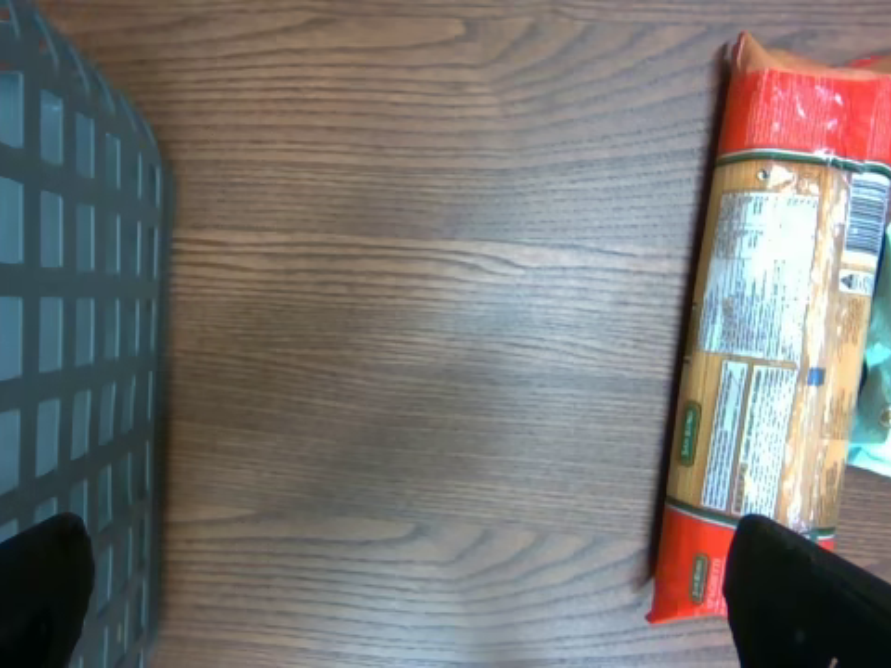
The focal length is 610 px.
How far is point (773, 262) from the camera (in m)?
0.290
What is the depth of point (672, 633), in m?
0.337
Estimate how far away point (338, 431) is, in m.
0.348
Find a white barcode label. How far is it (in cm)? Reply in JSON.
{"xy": [871, 184], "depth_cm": 28.8}
